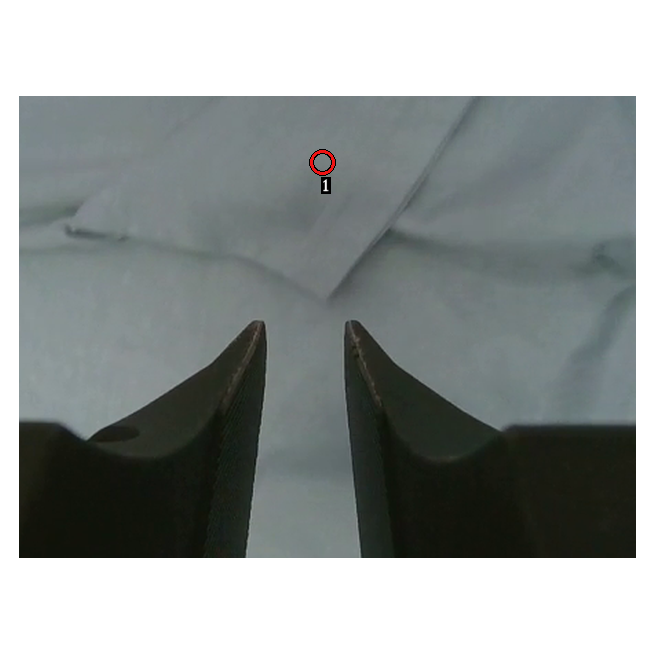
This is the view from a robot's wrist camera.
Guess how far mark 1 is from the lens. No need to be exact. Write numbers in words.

twenty-three centimetres

